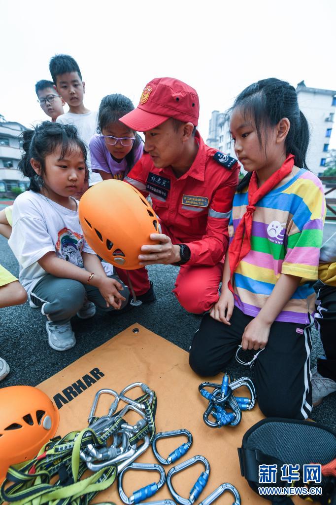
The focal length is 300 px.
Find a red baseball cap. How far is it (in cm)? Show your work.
Pixel: (163, 104)
Edges: (119, 119), (196, 93)
Size in the image = √((196 − 119)² + (119 − 93)²) = 81 px
True size ≈ 24.4 cm
Depth = focal length × true size / size in the image = 300 × 24.4 / 81 = 90.4 cm
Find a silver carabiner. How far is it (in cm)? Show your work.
Pixel: (177, 451)
Edges: (155, 456), (191, 434)
Size in the image = √((191 − 155)² + (456 − 434)²) = 42 px
True size ≈ 9.8 cm
Depth = focal length × true size / size in the image = 300 × 9.8 / 42 = 70.0 cm
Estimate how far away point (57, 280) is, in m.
1.03
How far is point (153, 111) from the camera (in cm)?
89.9
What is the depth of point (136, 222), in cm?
79.5
